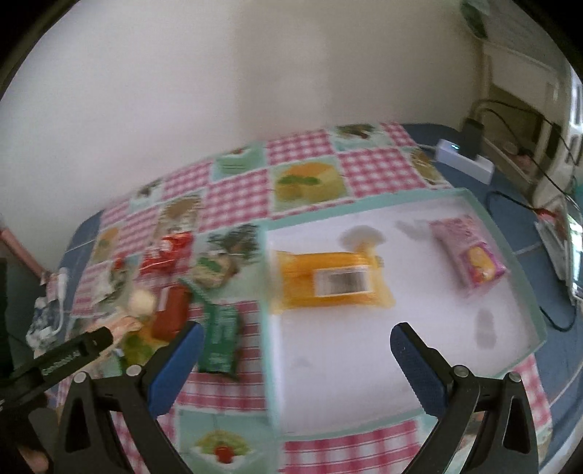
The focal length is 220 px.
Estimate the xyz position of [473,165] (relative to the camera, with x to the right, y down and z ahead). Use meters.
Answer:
(0.315, -0.161, 0.278)

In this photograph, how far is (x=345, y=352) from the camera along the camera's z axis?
0.635 feet

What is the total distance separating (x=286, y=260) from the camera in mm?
213

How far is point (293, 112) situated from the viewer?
1.349 ft

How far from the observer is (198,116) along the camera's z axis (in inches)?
15.58

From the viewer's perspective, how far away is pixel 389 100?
383 millimetres

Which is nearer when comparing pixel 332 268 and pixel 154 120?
pixel 332 268

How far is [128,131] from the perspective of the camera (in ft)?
1.25

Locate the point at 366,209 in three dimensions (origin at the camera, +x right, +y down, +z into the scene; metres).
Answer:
(0.088, -0.059, 0.265)

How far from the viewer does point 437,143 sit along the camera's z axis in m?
0.36

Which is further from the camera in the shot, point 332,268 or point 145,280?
point 145,280

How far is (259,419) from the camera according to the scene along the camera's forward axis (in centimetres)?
17.0

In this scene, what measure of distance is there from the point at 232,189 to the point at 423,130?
446mm

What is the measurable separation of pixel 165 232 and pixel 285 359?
0.31m

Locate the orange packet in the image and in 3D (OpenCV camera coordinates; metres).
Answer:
[332,280], at (0.032, 0.021, 0.194)

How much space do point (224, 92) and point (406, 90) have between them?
0.40 metres

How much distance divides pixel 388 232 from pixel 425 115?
0.41 metres

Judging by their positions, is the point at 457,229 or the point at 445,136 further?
the point at 445,136

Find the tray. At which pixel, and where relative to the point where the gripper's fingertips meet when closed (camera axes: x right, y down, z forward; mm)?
(425, 328), offset (127, 34, 57)
